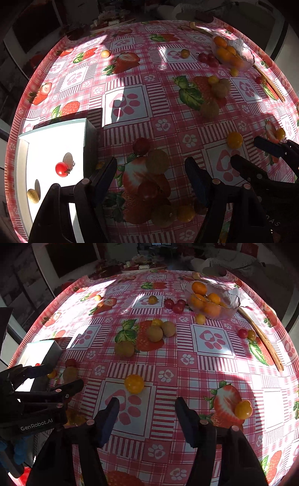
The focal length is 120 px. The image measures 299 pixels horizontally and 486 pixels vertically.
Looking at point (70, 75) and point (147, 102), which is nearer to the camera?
point (147, 102)

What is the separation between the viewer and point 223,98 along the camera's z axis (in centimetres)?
16.2

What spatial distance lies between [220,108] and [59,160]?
0.26 meters

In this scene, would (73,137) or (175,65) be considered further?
(175,65)

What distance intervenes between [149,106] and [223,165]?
129 mm

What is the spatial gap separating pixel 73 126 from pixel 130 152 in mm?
85

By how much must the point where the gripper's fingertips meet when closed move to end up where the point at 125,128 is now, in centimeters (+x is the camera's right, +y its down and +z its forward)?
(-3.2, -3.3, 1.8)

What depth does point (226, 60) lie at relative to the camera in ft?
0.61

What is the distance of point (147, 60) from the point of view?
8.34 inches

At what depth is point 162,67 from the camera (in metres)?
0.20

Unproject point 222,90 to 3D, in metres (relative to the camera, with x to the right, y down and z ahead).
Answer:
(0.111, -0.057, 0.147)

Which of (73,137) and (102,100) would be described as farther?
(102,100)

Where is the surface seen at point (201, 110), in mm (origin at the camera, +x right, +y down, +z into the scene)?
(65, -22, 138)

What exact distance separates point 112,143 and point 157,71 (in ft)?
0.48

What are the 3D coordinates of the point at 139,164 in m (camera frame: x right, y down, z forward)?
(-0.013, 0.043, 0.129)

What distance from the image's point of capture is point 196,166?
0.09 metres

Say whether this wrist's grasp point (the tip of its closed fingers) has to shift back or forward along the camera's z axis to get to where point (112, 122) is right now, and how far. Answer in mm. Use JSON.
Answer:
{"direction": "forward", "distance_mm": 23}

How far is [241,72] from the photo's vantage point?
196mm

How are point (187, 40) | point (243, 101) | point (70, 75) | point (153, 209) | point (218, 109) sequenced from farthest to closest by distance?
1. point (187, 40)
2. point (70, 75)
3. point (243, 101)
4. point (218, 109)
5. point (153, 209)

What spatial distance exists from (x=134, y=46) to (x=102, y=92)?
0.17 m

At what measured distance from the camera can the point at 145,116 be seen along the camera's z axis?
156 mm

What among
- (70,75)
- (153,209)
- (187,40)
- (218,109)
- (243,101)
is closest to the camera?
(153,209)

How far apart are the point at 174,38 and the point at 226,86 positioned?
0.24 metres

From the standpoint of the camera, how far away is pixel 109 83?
7.44 inches

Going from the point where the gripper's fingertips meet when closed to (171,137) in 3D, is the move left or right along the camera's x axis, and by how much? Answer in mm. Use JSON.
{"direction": "right", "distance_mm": 26}

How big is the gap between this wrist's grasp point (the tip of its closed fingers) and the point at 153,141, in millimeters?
21

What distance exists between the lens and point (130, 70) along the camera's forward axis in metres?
0.20
